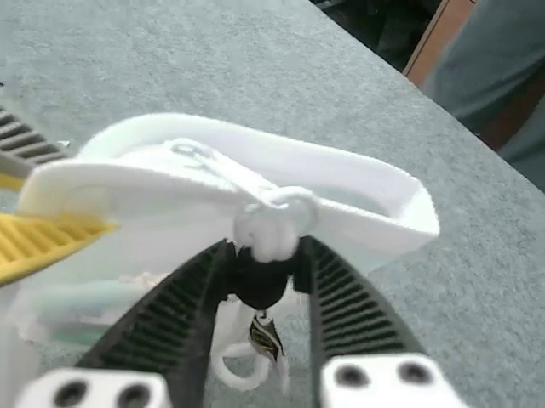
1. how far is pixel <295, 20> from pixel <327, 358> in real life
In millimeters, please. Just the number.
537
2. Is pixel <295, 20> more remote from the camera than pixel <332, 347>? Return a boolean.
true
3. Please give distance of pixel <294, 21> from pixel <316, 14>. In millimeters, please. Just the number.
45
